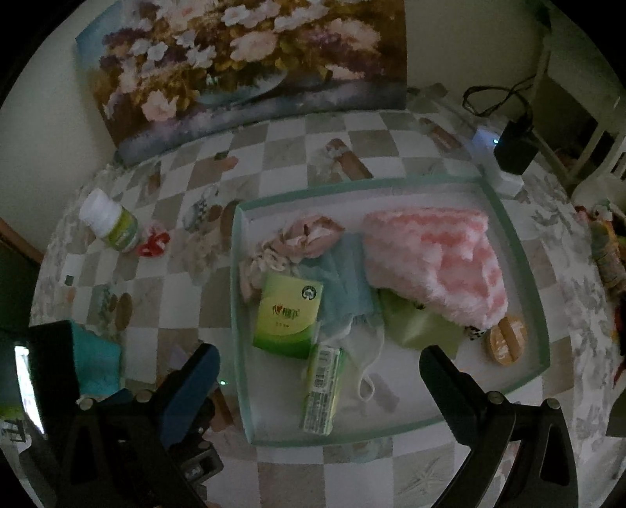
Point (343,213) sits 24.9 centimeters from the camera.
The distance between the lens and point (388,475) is 15.2 centimeters.
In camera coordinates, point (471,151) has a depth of 27.9 centimeters.
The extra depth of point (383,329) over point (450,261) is 6.0 centimeters.
